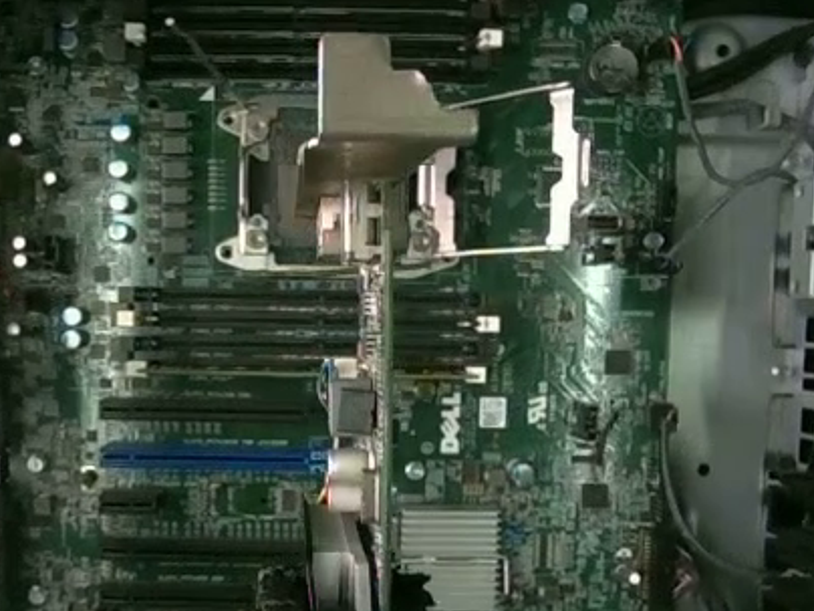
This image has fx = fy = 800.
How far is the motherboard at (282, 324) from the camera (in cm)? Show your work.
Actual size ≈ 28.1 cm
Opposite edges: (4, 331), (668, 315)
Size in pixels = √((668 − 4)² + (331 − 315)²) = 664 px
Distance from the camera = focal length × actual size / size in pixels = 800 × 28.1 / 664 = 33.9 cm
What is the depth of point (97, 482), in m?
0.345
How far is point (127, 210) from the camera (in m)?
0.335
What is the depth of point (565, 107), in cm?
28.6
